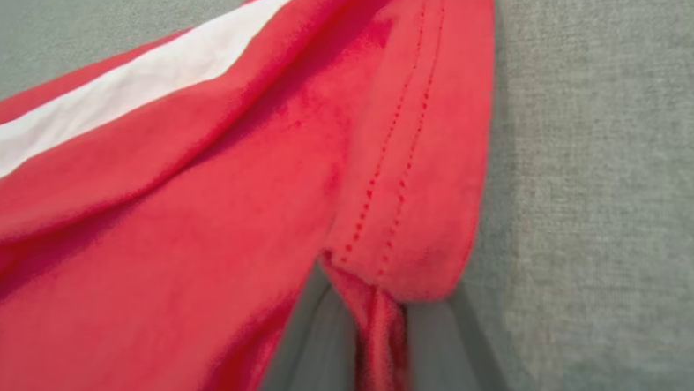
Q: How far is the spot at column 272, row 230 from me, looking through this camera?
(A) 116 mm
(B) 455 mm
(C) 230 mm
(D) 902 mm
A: A
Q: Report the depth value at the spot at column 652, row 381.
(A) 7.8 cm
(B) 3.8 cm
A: A
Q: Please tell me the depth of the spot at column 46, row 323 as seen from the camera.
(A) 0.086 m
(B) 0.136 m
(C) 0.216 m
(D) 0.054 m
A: B
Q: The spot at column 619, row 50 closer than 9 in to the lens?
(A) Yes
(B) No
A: A
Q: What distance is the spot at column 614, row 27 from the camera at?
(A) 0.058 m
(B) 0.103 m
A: B
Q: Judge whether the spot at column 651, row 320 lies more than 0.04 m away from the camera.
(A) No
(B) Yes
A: B
